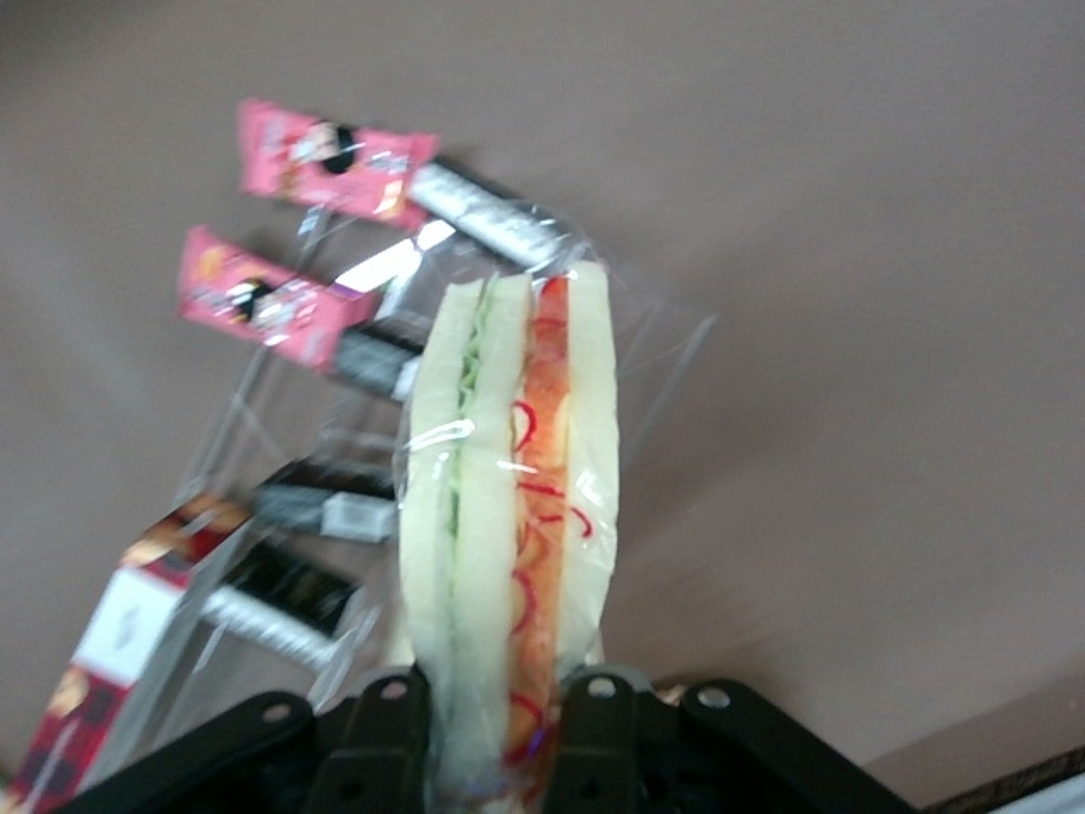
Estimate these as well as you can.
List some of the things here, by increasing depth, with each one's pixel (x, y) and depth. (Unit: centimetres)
pink snack packet: [307, 160], 38.6 cm
red checkered box: [138, 631], 40.0 cm
pink snack packet: [231, 289], 40.3 cm
clear plastic container: [278, 412], 48.5 cm

